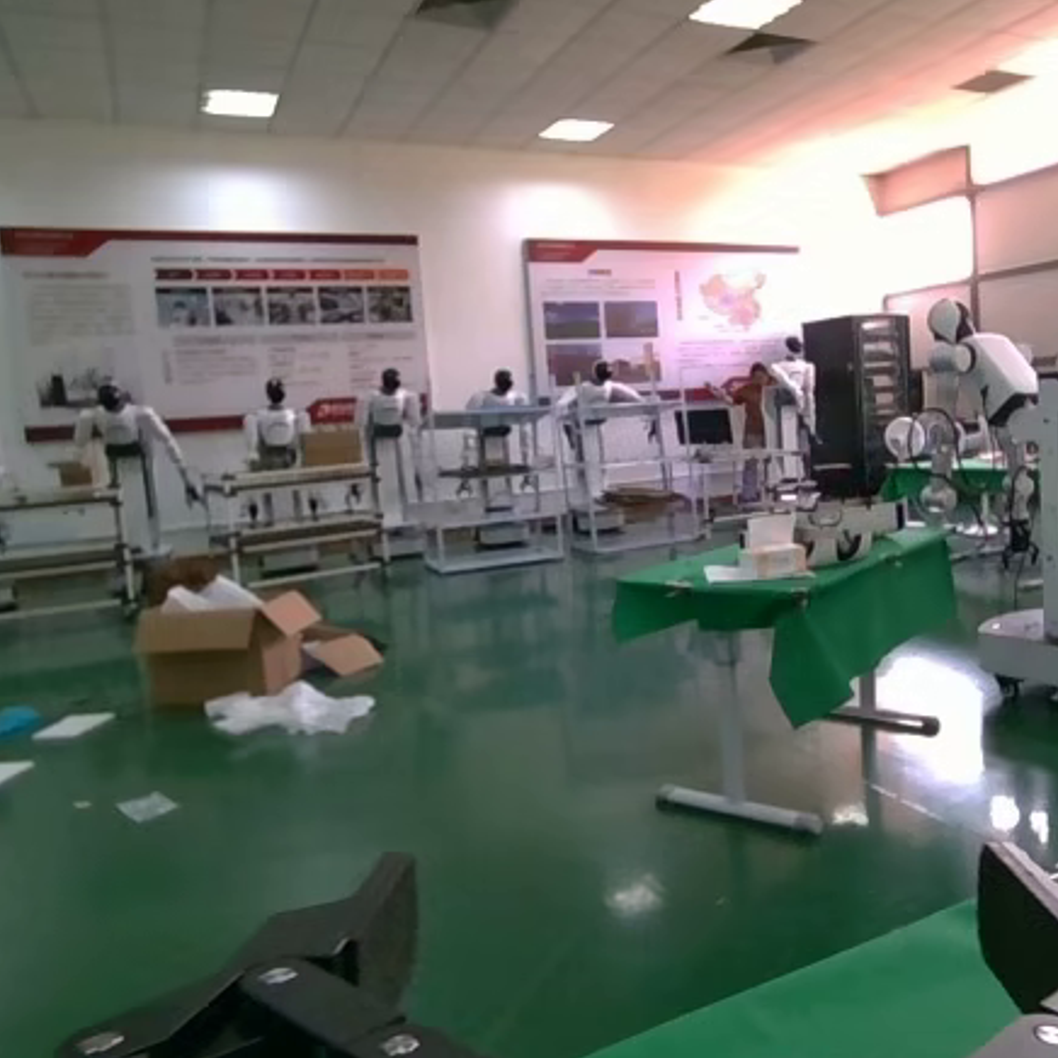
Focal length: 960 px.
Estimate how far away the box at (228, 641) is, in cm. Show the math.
Real size ≈ 36.7 cm
Edge pixels: (225, 610), (235, 692)
Apparent size = √((235 - 225)² + (692 - 610)²) = 83 px
Depth = focal length × real size / apparent size = 960 × 36.7 / 83 = 424.5 cm
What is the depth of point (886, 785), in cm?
287.7
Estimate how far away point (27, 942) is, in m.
2.279
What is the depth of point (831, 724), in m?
3.406
